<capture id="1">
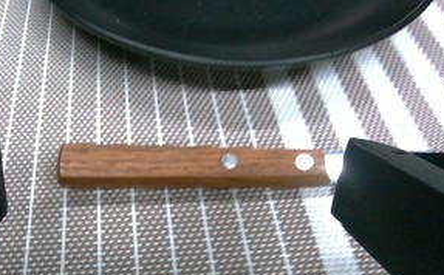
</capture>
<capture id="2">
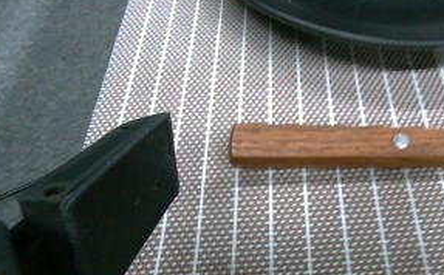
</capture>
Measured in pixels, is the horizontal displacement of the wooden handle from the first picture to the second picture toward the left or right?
right
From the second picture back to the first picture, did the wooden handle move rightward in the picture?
no
